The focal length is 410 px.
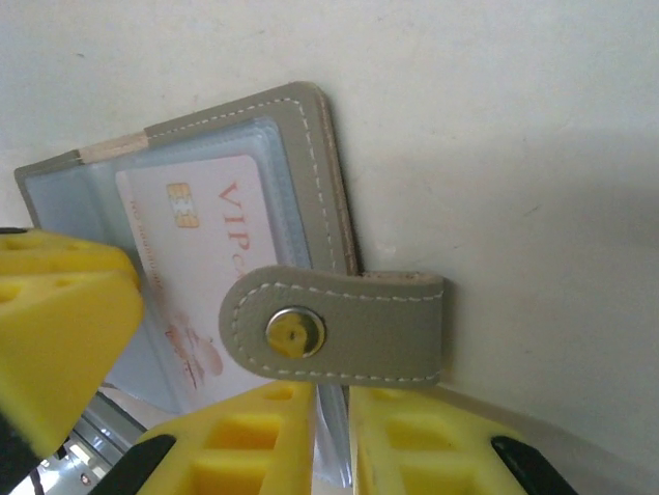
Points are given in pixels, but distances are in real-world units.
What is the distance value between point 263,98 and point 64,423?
0.271 feet

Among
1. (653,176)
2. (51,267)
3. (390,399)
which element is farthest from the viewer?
(51,267)

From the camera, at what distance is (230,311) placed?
2.62 inches

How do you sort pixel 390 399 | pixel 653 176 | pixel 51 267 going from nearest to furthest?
pixel 653 176, pixel 390 399, pixel 51 267

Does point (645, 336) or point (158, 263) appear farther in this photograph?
point (158, 263)

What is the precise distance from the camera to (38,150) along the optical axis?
0.160 m

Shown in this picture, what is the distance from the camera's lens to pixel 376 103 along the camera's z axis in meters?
0.072

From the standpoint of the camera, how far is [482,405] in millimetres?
81

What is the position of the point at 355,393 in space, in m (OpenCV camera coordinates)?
(0.005, 0.029, 0.079)

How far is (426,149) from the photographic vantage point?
70 mm

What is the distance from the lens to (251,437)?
7.3 cm

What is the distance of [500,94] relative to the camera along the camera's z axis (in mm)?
61

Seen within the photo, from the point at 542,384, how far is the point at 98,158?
131 mm

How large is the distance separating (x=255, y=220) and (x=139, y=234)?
5.1 centimetres

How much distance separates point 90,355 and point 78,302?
0.013 m

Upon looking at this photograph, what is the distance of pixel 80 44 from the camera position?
11.8cm

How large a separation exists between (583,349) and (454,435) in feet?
0.084

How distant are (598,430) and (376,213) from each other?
5.4cm

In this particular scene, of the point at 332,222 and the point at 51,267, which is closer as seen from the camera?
the point at 332,222

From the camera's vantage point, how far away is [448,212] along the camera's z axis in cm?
7.2

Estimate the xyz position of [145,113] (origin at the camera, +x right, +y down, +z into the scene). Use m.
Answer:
(-0.051, -0.037, 0.112)

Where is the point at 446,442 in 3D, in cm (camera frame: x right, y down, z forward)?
(2.0, 3.3, 6.9)
